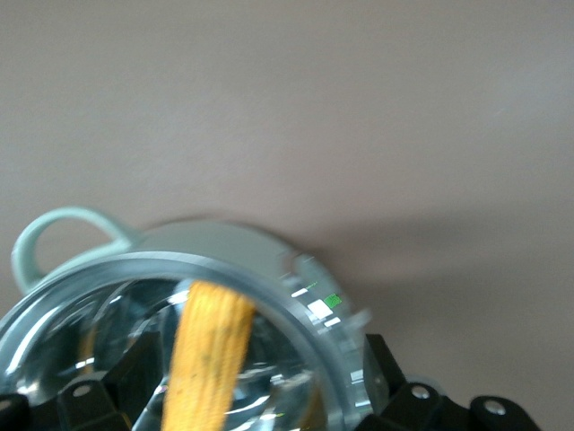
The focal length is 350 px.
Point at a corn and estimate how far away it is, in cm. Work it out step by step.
Pixel: (213, 329)
Opposite edges: (173, 353), (241, 368)
Span in pixels = √((241 − 173)² + (368 − 353)²) = 70 px
True span ≈ 5.0 cm
Depth = focal length × true span ÷ span in pixels = 350 × 5.0 ÷ 70 = 25.0 cm
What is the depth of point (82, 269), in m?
0.197
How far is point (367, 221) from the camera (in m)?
0.323
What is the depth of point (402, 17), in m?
0.304
